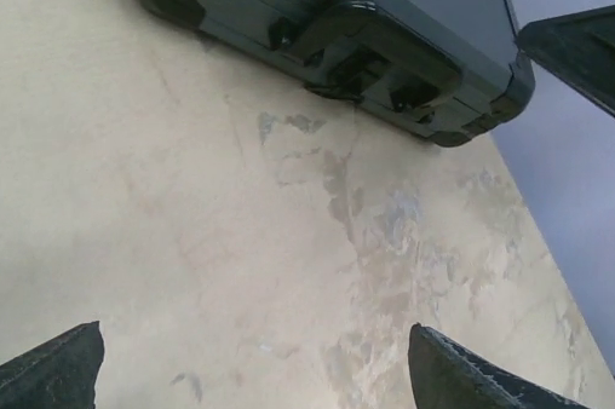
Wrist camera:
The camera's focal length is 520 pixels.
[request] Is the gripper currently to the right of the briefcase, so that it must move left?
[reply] no
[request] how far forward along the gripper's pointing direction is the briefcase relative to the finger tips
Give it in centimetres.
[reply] around 23.1 cm
